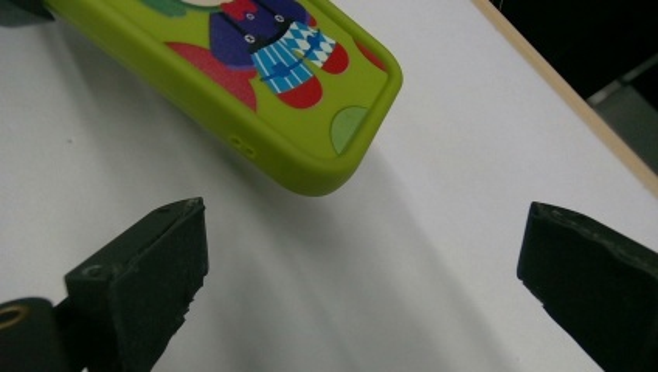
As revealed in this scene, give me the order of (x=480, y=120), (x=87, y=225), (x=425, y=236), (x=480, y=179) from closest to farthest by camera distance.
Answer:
1. (x=87, y=225)
2. (x=425, y=236)
3. (x=480, y=179)
4. (x=480, y=120)

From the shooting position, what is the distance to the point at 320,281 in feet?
0.48

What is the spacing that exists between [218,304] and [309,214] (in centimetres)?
5.6

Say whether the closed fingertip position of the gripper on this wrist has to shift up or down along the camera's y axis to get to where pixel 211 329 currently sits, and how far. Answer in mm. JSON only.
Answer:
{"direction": "down", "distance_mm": 44}

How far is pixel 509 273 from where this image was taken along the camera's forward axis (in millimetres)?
184

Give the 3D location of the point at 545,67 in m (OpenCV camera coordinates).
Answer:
(0.236, -0.130, 0.362)

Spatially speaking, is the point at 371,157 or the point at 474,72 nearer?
the point at 371,157

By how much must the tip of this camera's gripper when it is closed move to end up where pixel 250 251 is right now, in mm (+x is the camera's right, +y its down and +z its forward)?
(-42, 19, 30)

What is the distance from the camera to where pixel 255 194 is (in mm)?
155

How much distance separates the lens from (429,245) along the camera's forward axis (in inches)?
6.88

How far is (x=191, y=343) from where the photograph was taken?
12.0cm

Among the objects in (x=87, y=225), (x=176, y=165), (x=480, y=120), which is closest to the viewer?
(x=87, y=225)

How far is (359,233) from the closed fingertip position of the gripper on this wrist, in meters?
0.05

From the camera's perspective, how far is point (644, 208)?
25.9 centimetres

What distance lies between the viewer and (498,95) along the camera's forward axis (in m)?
0.27

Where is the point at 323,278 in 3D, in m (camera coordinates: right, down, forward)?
(-0.002, 0.040, 0.147)

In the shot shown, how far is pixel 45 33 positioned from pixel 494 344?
10.20 inches

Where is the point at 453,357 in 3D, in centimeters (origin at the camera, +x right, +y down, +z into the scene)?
(5.7, 7.7, 15.1)

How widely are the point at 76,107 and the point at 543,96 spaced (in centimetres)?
33.2

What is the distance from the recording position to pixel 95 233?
0.13 metres

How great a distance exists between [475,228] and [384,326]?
0.08 metres

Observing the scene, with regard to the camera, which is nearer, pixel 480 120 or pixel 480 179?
pixel 480 179

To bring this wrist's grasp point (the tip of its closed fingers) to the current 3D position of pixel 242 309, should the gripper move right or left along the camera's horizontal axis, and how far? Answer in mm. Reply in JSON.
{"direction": "left", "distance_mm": 42}

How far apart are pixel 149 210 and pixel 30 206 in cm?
3.9

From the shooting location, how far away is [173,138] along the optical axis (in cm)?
15.4

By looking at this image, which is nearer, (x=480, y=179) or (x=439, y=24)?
(x=480, y=179)

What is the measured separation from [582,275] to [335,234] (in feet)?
0.33
